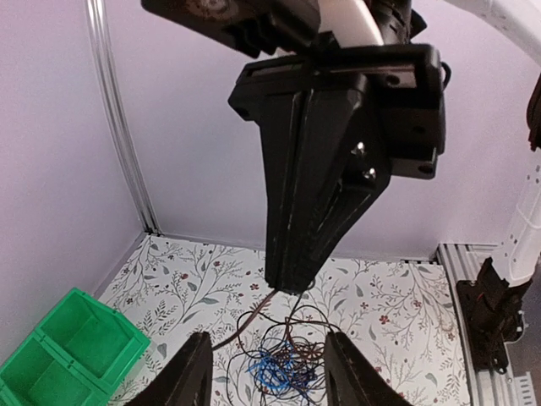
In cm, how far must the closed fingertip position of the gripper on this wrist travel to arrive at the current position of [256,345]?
38.4

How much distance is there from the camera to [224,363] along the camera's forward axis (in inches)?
15.84

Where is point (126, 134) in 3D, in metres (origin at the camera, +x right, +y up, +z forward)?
(-0.325, 0.147, 0.598)

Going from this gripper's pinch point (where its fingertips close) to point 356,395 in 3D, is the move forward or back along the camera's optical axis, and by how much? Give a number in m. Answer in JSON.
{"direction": "back", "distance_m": 0.032}

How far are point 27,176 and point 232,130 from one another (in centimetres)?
39.5

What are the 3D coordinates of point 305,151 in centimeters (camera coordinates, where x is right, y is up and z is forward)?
(1.4, 1.8, 10.6)

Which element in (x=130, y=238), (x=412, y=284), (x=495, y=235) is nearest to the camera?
(x=412, y=284)

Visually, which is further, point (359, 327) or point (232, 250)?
point (232, 250)

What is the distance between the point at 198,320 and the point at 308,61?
47.3 cm

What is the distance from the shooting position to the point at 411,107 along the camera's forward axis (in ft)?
0.34

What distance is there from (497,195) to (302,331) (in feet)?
1.62

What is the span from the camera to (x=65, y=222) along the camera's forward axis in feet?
1.54

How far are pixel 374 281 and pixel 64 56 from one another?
2.433 ft

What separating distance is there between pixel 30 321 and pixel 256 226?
0.53 metres

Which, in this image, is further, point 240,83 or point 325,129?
point 240,83

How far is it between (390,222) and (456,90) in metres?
0.30

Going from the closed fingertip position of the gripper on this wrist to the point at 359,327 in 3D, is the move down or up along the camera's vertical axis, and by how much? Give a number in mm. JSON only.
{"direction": "down", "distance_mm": 166}

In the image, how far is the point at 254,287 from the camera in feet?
1.75

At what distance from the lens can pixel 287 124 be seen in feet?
0.36

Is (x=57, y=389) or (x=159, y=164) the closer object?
(x=57, y=389)

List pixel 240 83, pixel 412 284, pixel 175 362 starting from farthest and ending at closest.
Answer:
pixel 412 284
pixel 240 83
pixel 175 362

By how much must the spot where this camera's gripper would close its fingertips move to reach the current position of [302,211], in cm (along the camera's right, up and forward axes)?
(1.2, 4.7, 1.2)

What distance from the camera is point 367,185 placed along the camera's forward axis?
0.13 meters

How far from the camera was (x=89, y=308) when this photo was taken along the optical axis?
17.52 inches

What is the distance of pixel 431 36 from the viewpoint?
1.209 feet

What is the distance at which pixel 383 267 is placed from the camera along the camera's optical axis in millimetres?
546

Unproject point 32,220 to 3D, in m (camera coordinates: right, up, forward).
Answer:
(-0.414, -0.037, 0.390)
